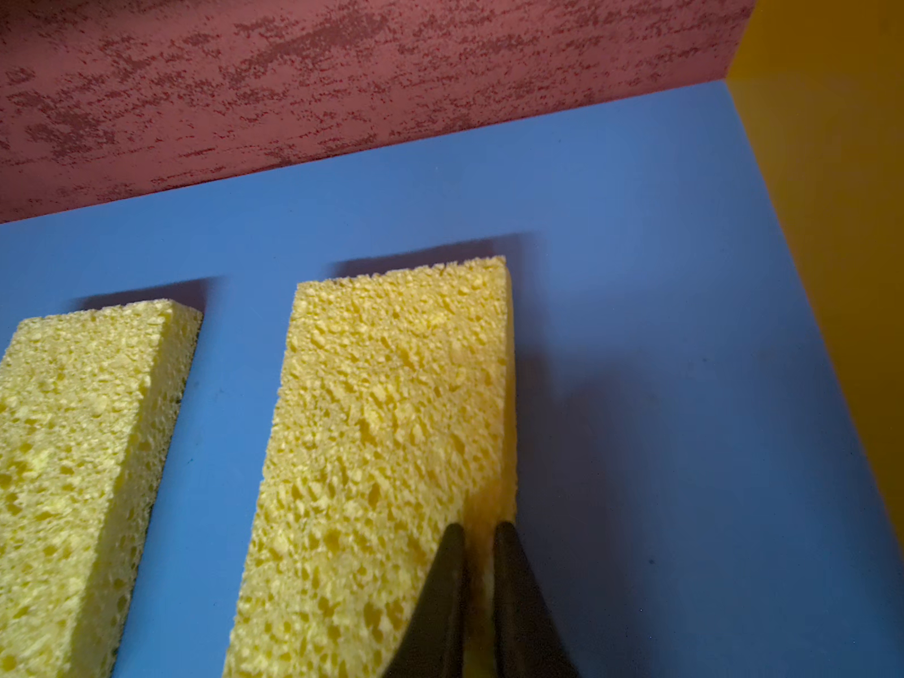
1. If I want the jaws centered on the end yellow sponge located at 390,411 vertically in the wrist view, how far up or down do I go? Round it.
Up: 0.02 meters.
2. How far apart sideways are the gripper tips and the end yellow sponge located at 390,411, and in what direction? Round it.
Left: 0.02 meters.
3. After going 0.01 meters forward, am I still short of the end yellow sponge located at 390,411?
Yes.
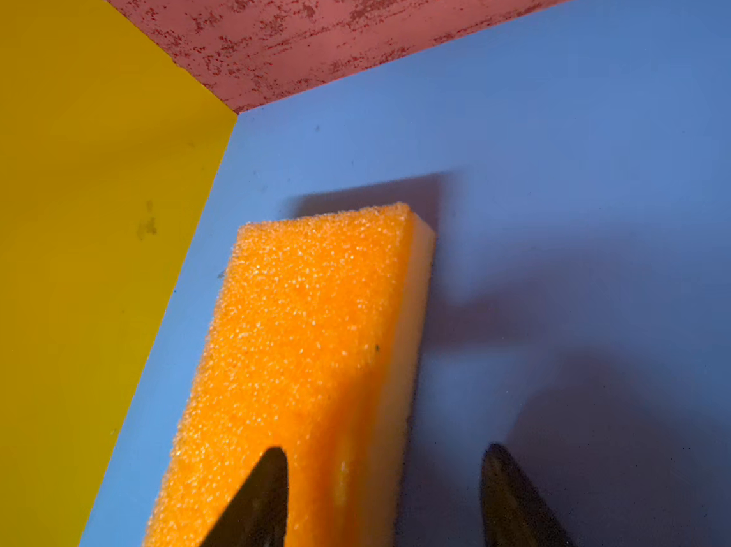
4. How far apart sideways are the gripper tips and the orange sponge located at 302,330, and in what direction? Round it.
Left: 0.02 meters.
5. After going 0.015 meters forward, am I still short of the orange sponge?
Yes.
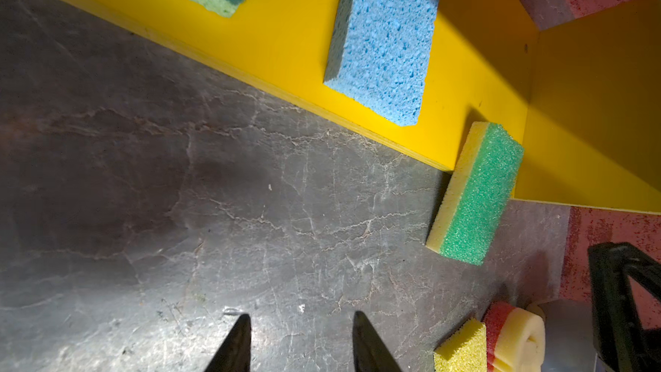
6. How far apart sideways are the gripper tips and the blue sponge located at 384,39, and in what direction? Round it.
Right: 0.05 meters.
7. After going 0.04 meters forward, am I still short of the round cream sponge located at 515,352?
Yes.
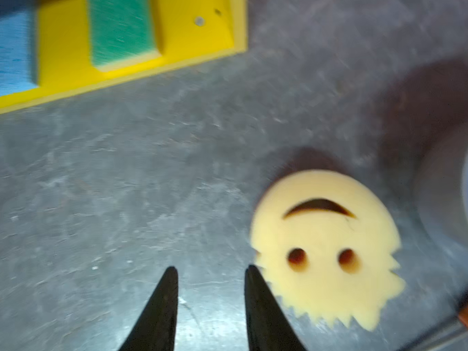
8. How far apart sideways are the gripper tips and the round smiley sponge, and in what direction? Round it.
Right: 0.09 meters.
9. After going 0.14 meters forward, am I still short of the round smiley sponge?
No.
